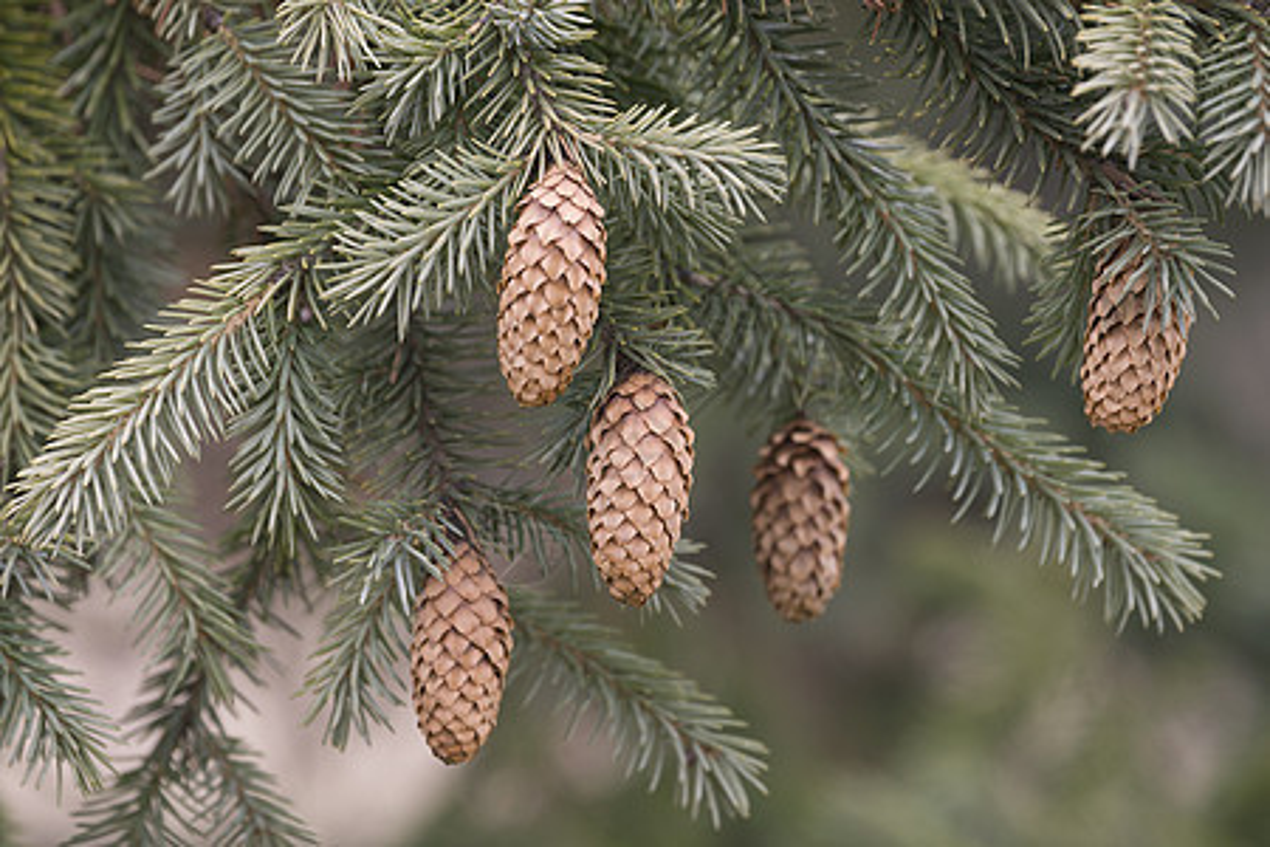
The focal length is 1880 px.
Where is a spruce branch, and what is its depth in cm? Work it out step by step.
Location: (986, 455)
Opposite edges: (687, 275), (1200, 602)
Size in pixels = √((1200 − 687)² + (602 − 275)²) = 608 px
Real size ≈ 15.5 cm
Distance from the camera = focal length × real size / size in pixels = 1880 × 15.5 / 608 = 47.9 cm
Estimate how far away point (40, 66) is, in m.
0.487
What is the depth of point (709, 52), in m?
0.460
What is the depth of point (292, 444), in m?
0.435
